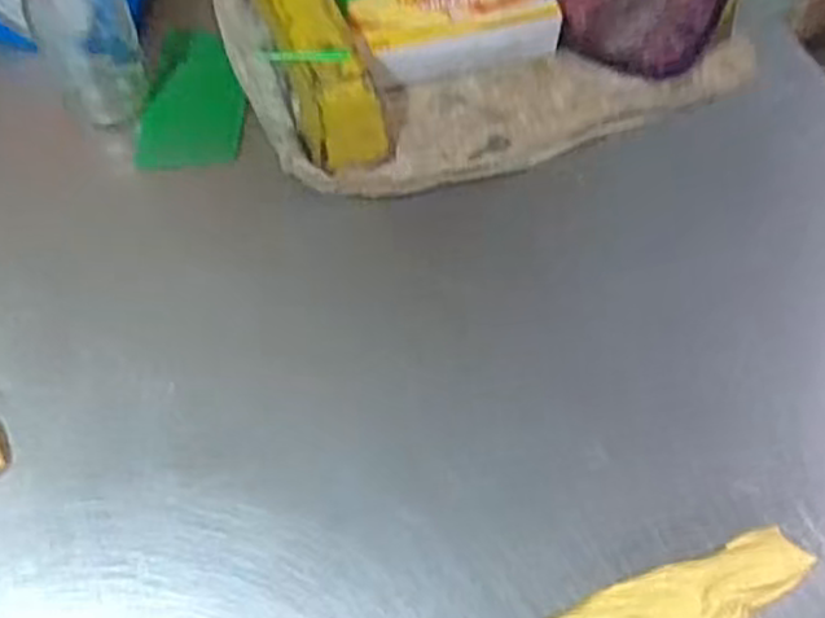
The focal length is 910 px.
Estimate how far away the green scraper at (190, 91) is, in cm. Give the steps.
Opposite edges: (190, 30), (190, 167)
True size ≈ 10.4 cm
Size in the image = 167 - 30 = 137 px
Depth = focal length * true size / size in the image = 910 * 10.4 / 137 = 69.1 cm
